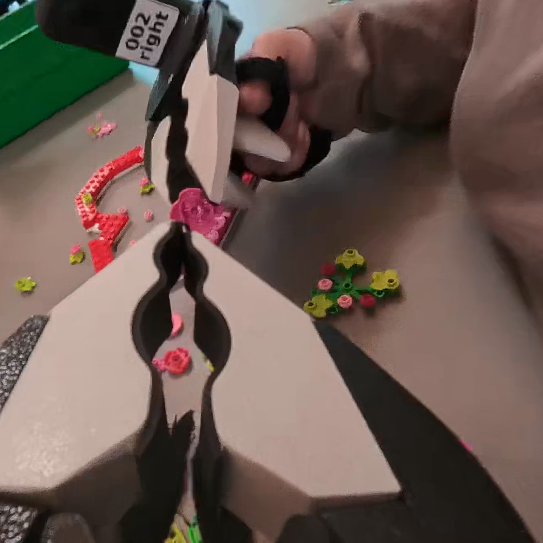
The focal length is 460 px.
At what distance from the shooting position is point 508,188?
21.8cm

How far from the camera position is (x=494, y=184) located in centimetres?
22.7

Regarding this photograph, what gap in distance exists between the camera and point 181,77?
0.26 meters

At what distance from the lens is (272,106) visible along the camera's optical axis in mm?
247

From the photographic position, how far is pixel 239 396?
0.08 m

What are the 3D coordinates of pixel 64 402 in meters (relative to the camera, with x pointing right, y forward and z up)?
(-0.035, 0.071, -0.022)

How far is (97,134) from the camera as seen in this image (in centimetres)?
49.3

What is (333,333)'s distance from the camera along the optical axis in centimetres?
9.7

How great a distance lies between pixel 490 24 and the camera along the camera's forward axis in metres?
0.23

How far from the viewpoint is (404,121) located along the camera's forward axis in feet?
1.10
